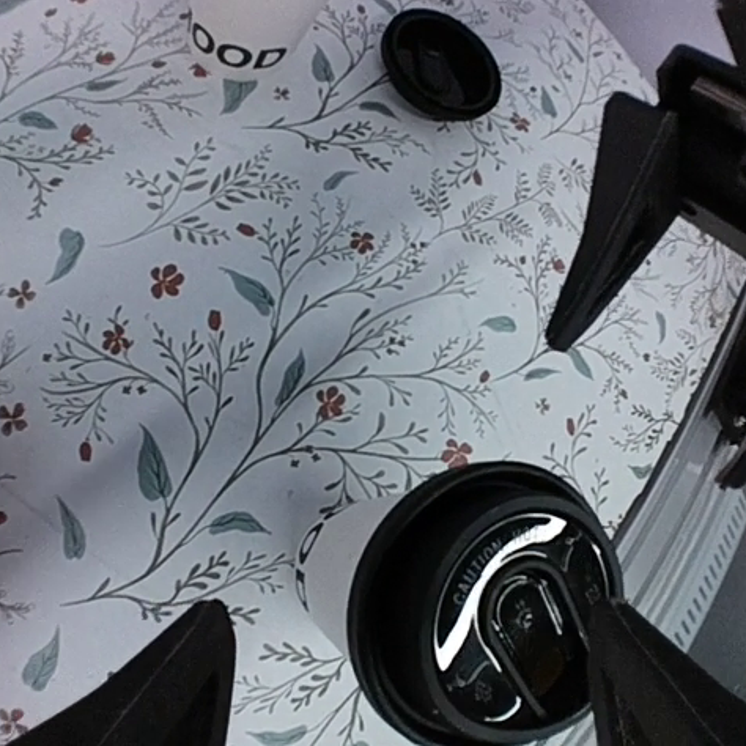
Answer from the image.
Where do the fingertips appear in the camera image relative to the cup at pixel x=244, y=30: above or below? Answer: below
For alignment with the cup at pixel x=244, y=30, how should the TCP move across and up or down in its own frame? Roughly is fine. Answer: left 3 in, up 5 in
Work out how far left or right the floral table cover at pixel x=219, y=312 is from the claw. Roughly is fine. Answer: left 3 in
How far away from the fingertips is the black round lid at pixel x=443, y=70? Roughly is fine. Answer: approx. 14 in
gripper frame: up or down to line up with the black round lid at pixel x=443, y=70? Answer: up
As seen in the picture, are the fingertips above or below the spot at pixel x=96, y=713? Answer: above
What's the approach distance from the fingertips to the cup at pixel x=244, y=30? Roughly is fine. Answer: approx. 8 in
